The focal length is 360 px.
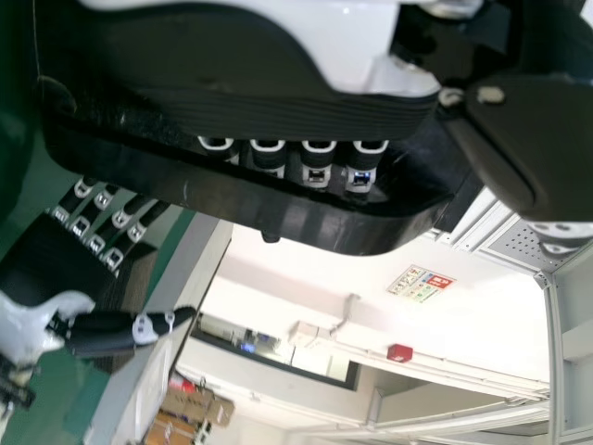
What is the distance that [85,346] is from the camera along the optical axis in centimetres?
18.7

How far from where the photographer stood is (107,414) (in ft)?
1.520

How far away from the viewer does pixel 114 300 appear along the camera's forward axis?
0.420 meters

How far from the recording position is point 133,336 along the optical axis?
7.93 inches

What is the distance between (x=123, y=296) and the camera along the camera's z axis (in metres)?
0.418
